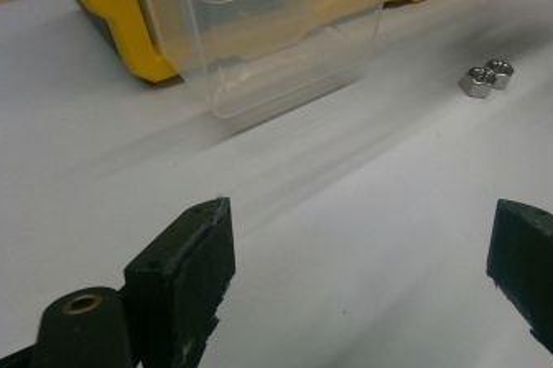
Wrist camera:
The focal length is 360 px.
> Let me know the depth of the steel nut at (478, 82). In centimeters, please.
26.1
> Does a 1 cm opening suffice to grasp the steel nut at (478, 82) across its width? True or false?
False.
